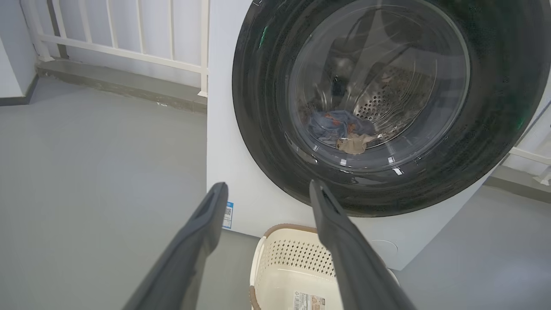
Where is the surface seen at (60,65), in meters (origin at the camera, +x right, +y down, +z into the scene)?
(-1.264, -0.500, 1.170)

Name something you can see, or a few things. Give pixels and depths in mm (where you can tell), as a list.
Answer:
- clothes [340,127]: 498 mm
- drum [381,105]
- washing machine door [267,107]: 370 mm

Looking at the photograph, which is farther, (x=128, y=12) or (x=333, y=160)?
(x=128, y=12)

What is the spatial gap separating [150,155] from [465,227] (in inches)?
49.18

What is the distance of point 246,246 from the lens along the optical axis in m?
0.579

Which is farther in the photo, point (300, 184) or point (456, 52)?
point (300, 184)

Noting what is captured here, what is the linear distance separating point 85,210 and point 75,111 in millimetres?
716

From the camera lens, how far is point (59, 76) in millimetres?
1178

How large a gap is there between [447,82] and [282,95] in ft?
0.883

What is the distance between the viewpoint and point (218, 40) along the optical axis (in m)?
0.341

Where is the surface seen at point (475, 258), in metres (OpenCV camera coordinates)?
(0.651, 0.354, 0.641)

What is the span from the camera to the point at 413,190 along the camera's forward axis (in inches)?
14.94

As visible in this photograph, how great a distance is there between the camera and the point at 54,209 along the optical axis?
1.839 ft

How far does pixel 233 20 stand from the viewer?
1.051ft

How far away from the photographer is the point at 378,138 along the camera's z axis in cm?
45.9

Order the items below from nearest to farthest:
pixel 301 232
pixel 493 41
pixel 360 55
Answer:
1. pixel 493 41
2. pixel 360 55
3. pixel 301 232

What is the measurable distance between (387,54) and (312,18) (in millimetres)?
148

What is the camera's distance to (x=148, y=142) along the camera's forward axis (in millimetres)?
889
